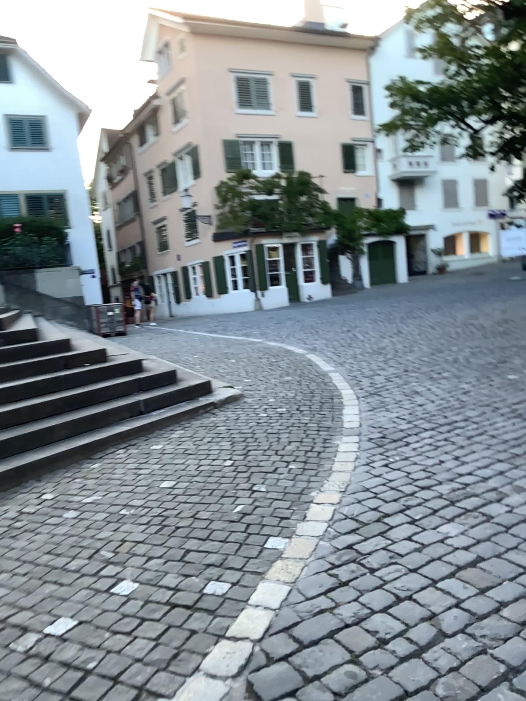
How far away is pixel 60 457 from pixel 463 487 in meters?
3.02

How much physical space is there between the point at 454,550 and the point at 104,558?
169cm

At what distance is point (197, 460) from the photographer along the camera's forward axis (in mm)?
4312

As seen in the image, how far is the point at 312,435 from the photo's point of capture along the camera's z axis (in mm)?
4680

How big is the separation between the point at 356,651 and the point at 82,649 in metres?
1.02

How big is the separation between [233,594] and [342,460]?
1727mm

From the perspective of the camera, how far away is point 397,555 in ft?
8.66

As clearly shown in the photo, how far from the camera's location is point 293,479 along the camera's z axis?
379 cm

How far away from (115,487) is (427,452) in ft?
6.98

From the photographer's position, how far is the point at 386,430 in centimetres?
462

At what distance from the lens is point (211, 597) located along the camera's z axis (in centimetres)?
248

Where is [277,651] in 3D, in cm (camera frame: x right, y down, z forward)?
(5, 111, 209)

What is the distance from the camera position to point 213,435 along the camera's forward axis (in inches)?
193

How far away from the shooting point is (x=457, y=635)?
2.04 meters

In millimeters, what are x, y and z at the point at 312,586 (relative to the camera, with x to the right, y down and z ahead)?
(217, 1045, 2498)

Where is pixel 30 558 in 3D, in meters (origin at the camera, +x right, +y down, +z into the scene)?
(-1.19, 1.11, 2.98)

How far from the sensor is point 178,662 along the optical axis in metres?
2.07
